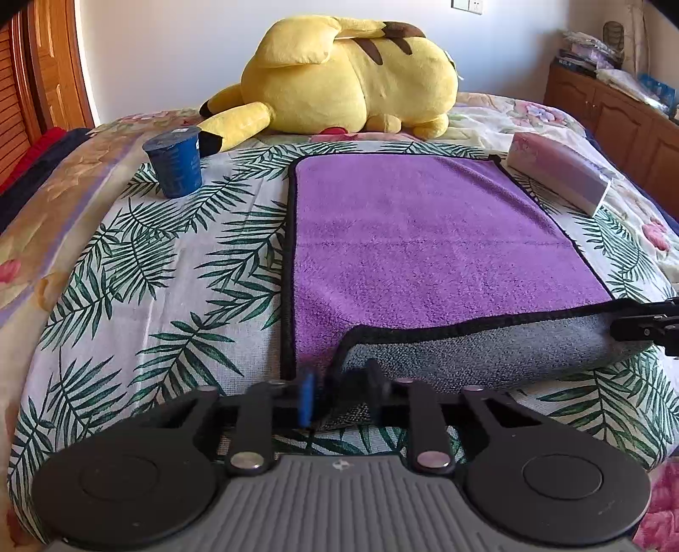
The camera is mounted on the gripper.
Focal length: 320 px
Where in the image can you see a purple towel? (424, 237)
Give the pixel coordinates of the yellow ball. not in the image
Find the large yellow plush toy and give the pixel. (348, 80)
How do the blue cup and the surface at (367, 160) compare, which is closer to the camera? the blue cup
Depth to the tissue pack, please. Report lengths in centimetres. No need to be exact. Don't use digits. thirty-four centimetres
